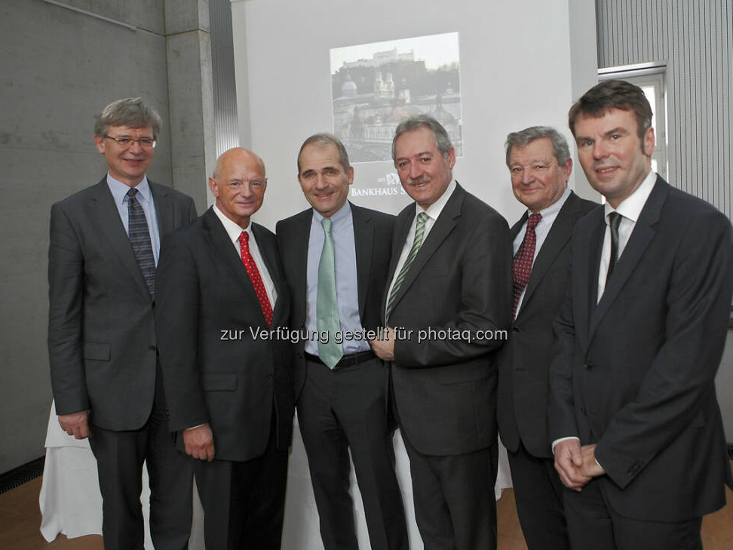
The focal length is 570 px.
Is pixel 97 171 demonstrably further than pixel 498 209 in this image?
Yes

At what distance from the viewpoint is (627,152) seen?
156 cm

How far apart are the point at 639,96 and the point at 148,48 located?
5291 mm

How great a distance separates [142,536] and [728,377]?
414cm

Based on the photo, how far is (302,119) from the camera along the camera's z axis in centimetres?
433

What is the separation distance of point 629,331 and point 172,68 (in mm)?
5604

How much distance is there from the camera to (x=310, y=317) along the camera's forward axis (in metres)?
2.38

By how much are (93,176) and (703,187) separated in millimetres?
5010

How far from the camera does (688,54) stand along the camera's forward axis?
427 centimetres

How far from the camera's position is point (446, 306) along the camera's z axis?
2.06m

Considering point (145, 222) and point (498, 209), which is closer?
point (145, 222)

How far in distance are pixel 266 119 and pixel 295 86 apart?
0.34m

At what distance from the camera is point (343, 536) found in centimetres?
240

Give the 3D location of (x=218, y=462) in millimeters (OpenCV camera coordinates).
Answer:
(-572, 722, 2196)

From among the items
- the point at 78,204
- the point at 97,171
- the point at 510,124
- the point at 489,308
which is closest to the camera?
the point at 489,308

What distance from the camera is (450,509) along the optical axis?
82.6 inches

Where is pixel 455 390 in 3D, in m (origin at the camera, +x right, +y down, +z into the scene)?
(0.33, 0.42, 2.08)

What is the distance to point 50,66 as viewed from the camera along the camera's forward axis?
15.0 ft

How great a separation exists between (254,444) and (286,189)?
2572 mm

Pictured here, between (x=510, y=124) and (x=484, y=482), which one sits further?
(x=510, y=124)

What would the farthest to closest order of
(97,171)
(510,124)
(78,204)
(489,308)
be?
1. (97,171)
2. (510,124)
3. (78,204)
4. (489,308)

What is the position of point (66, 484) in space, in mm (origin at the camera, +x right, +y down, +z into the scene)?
(-1517, 1061, 2883)

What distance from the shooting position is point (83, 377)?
2.31 meters
